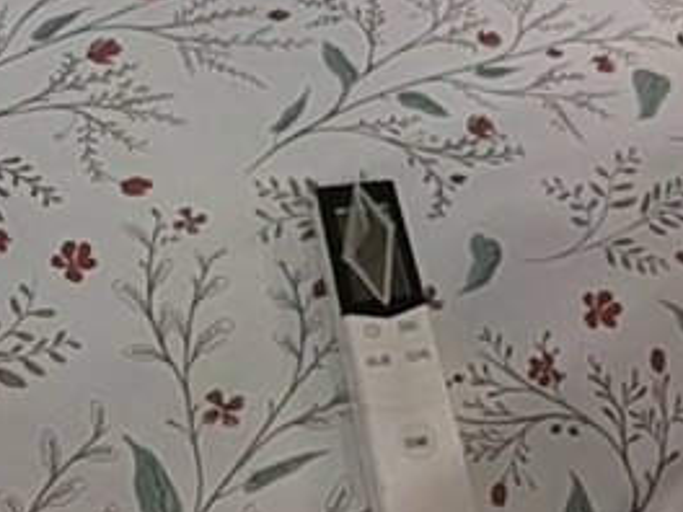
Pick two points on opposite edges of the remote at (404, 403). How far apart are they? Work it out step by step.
Physical size ≈ 3.0 cm
Opposite edges: (353, 413), (446, 395)
Apparent size = √((446 - 353)² + (413 - 395)²) = 95 px
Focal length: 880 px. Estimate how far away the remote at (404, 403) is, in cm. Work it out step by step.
Depth = focal length × physical size / apparent size = 880 × 3.0 / 95 = 27.8 cm
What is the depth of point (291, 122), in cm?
36.0
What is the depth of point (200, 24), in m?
0.391
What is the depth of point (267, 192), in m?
0.340
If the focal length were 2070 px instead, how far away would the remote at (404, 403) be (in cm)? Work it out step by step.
Depth = focal length × physical size / apparent size = 2070 × 3.0 / 95 = 65.4 cm
